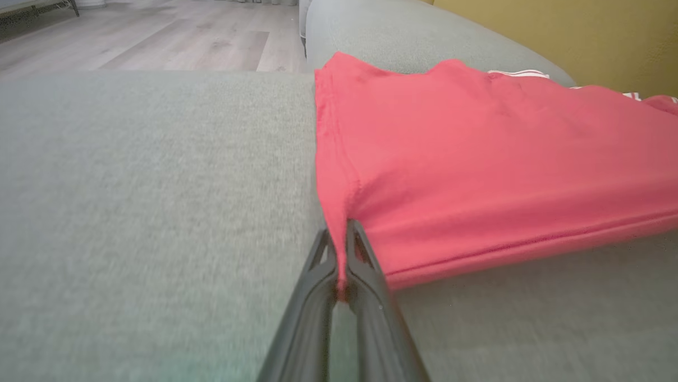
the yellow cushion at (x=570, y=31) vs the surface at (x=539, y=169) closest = The surface at (x=539, y=169)
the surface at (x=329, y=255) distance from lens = 8.3 cm
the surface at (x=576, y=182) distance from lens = 14.6 cm
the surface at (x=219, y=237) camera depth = 12.6 cm
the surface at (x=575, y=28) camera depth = 65.5 cm
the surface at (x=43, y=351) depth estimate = 8.6 cm
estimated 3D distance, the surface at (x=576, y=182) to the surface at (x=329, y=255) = 14.9 cm
